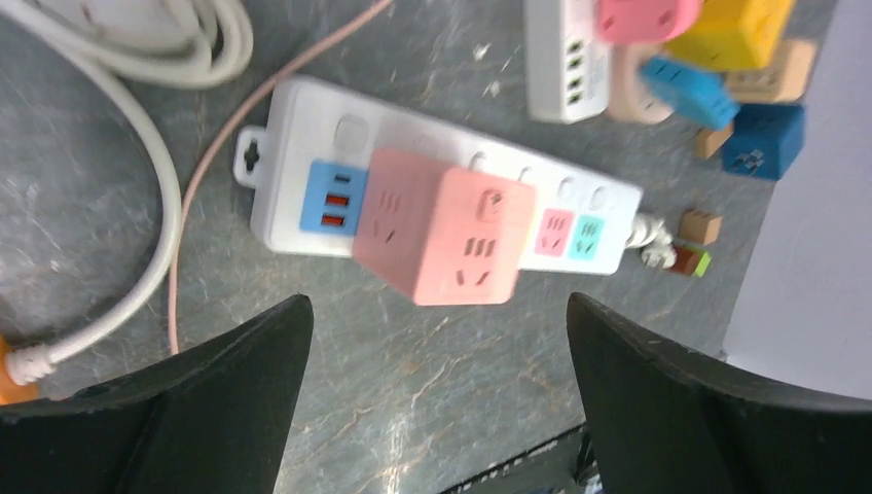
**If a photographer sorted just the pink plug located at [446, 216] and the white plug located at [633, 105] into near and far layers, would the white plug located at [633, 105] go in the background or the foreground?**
The background.

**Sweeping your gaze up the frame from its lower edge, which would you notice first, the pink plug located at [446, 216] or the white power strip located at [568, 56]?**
The pink plug.

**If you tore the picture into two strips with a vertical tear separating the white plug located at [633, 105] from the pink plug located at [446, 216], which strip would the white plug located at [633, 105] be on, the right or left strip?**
Right.

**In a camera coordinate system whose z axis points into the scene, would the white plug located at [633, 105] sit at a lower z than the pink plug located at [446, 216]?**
No.

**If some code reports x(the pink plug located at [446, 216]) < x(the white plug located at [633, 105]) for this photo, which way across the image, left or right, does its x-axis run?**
Right.

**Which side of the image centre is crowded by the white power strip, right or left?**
Right.

